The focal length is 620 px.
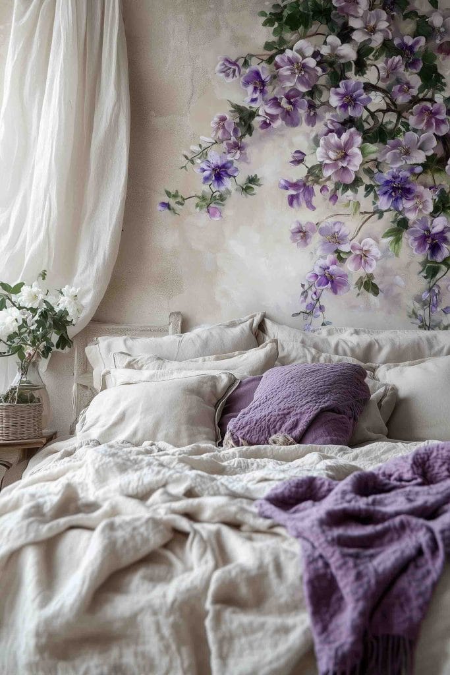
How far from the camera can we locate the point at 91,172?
305cm

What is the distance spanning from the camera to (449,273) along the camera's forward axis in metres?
3.02

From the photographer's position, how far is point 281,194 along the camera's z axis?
312cm

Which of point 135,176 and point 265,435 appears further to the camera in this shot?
point 135,176

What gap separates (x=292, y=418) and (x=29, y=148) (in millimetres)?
1904

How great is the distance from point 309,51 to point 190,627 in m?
2.81

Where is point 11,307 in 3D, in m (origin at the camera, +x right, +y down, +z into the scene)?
(-0.92, -0.13, 2.68)

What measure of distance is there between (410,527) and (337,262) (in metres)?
2.14

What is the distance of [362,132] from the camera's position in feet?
9.98

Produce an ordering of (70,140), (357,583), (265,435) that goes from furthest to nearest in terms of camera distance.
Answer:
(70,140) → (265,435) → (357,583)

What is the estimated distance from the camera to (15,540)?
3.73 feet

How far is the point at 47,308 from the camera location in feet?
8.85

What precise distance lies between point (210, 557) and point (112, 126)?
8.22 feet

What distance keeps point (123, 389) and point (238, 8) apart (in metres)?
2.06

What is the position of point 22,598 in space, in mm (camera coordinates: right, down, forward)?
(-351, 452, 1077)

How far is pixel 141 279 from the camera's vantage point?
10.4 feet

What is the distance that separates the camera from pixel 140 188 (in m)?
3.20

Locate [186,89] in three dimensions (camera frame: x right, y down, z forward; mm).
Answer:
(-198, -1261, 3172)

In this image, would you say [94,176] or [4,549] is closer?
[4,549]

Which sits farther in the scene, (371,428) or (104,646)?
(371,428)

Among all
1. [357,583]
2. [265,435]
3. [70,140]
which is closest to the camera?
[357,583]

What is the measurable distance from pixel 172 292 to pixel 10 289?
0.81 meters

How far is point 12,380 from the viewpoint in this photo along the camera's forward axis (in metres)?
2.90
